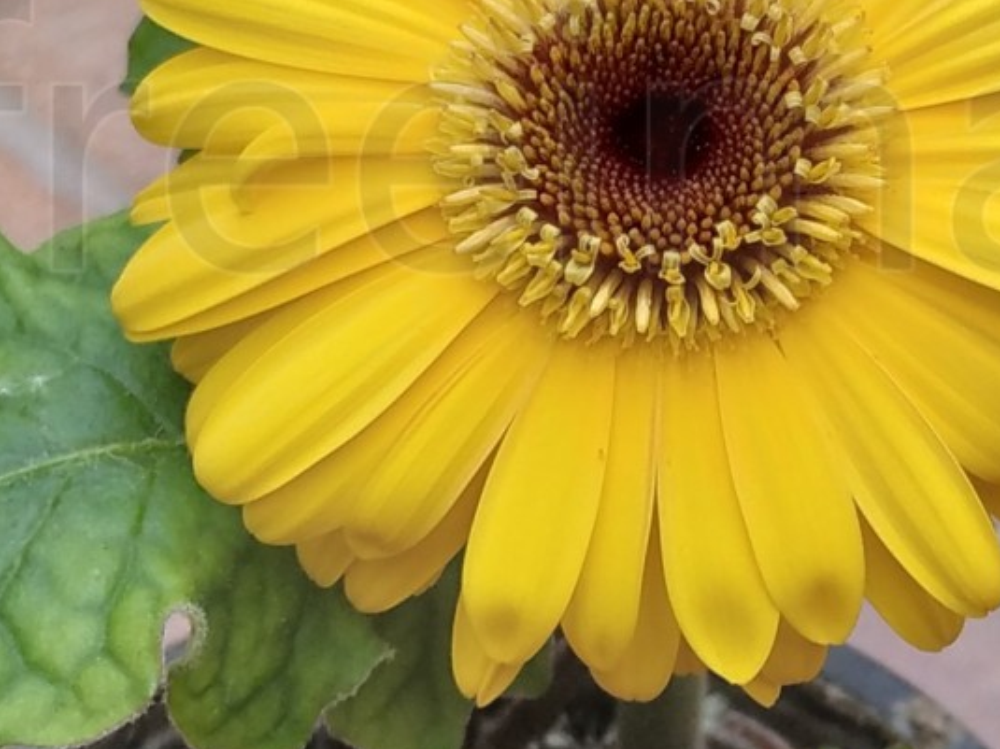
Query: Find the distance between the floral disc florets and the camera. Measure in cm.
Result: 25.5
